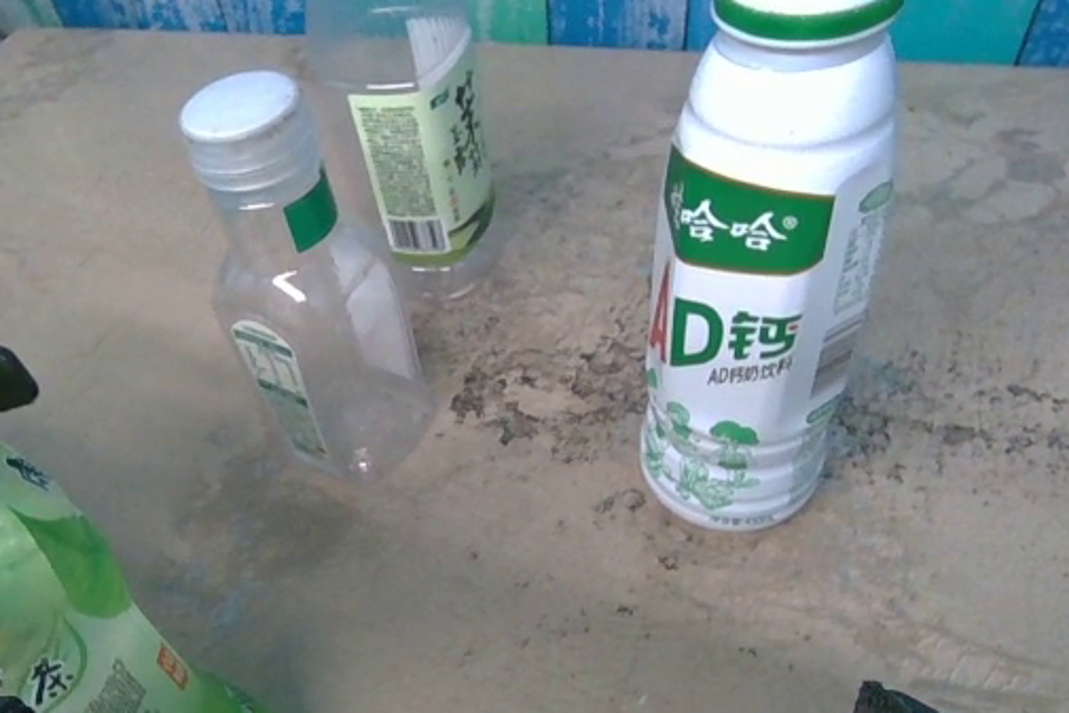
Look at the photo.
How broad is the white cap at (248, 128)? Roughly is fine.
4 centimeters
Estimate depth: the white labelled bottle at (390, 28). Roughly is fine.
31 centimeters
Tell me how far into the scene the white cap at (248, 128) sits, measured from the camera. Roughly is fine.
24 centimeters
